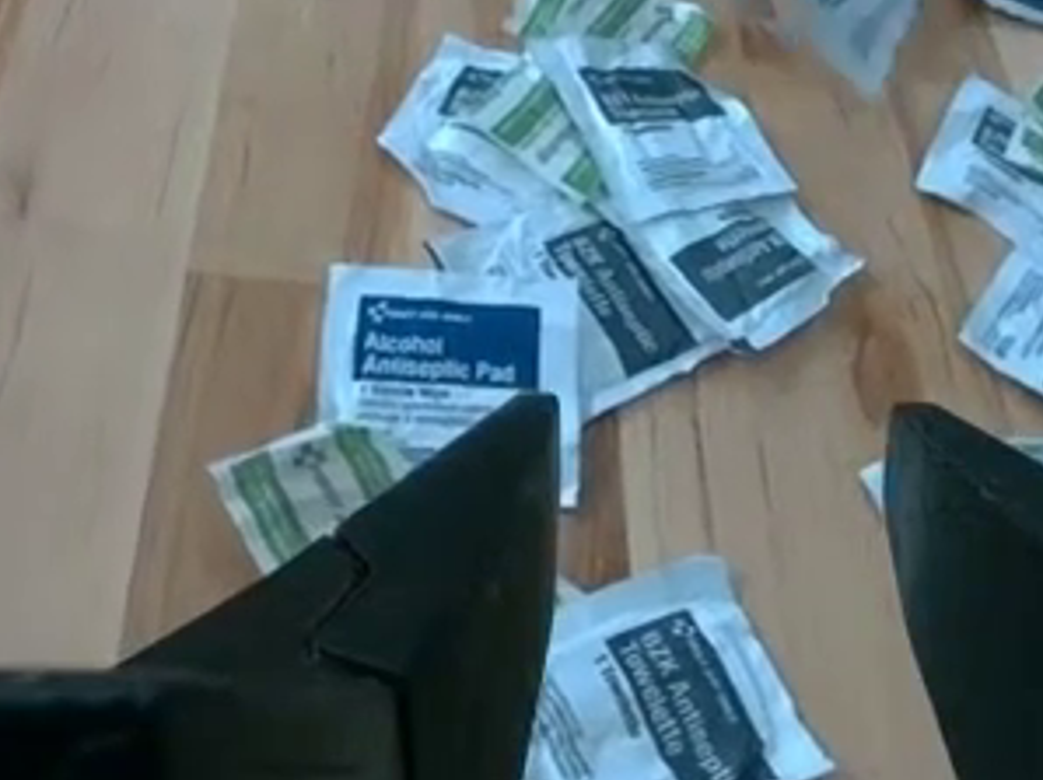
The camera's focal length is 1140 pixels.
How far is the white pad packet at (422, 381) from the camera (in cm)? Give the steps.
Physical span: about 5.2 cm
Opposite edges: (318, 374), (580, 394)
Span in the image = sqrt((580 - 318)^2 + (394 - 374)^2) = 263 px
Distance = focal length * physical span / span in the image = 1140 * 5.2 / 263 = 22.5 cm
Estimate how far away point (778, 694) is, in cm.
20.9
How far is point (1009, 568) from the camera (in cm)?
8.0
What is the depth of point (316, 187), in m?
0.248
